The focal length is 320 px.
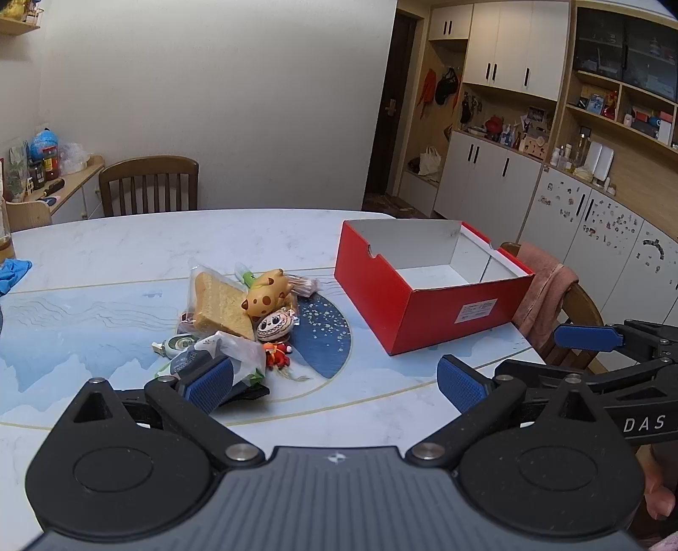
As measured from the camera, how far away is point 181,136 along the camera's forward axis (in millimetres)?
1147

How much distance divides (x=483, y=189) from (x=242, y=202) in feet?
6.123

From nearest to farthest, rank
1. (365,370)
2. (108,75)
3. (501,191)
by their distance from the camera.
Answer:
(365,370) < (108,75) < (501,191)

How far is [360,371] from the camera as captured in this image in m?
0.396

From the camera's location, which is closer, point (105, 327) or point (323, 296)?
point (105, 327)

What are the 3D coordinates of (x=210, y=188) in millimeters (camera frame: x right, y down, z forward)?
(-571, -430, 1329)

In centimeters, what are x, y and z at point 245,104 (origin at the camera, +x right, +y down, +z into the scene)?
(-39.1, -76.9, 118.2)

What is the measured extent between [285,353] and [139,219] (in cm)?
56.1

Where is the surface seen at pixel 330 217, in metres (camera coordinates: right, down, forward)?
(-0.014, -0.168, 0.809)

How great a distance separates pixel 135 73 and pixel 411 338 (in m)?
1.405

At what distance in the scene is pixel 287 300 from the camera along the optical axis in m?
0.470

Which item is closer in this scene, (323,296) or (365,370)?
(365,370)

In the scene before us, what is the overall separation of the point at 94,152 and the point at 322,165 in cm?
109.6

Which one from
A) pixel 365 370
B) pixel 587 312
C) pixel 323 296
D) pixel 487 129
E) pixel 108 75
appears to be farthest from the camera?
pixel 487 129

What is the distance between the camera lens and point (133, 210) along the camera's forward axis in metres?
1.168

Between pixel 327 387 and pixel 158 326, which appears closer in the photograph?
pixel 327 387

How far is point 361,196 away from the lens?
1659 millimetres

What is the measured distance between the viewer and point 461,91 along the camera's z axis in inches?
89.62

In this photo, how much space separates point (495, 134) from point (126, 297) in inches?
115.26

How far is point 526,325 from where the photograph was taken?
2.406ft

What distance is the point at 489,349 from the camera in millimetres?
460

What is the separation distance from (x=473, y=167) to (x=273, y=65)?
1848 millimetres

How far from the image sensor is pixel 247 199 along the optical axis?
143.2cm
